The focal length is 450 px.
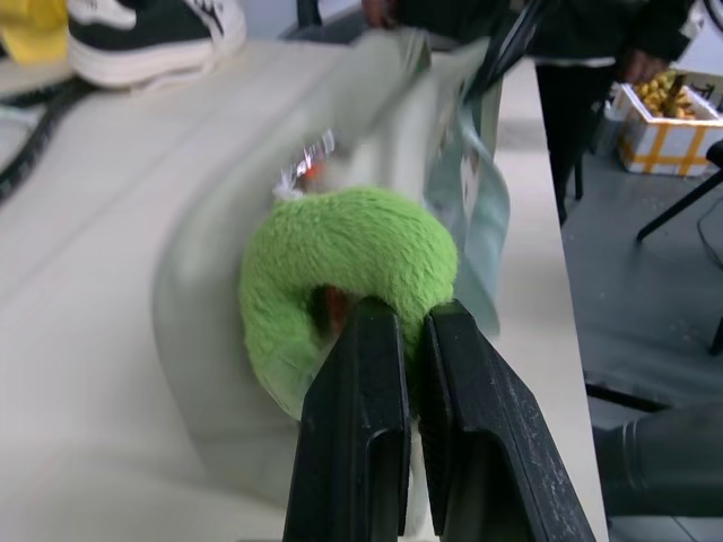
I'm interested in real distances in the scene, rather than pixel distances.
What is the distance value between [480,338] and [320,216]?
40mm

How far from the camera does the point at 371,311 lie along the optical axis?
0.263 feet

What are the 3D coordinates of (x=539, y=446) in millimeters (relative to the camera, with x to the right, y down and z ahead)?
(24, 23, 60)

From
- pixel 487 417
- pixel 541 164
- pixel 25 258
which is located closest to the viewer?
pixel 487 417

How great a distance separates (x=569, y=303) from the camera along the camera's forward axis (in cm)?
29.6

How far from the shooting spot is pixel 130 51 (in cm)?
51.2

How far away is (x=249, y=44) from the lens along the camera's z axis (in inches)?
27.58

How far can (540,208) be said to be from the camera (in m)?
0.382

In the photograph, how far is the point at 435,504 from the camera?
0.072 metres

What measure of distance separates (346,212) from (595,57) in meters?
0.901

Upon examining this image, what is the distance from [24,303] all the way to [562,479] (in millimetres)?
339

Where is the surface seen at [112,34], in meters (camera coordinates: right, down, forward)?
(-0.279, -0.269, 0.493)

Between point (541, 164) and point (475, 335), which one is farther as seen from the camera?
point (541, 164)

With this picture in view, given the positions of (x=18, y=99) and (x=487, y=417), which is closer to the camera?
(x=487, y=417)

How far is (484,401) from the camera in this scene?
0.064 m

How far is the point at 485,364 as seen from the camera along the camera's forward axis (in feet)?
0.228

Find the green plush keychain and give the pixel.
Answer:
(345, 270)
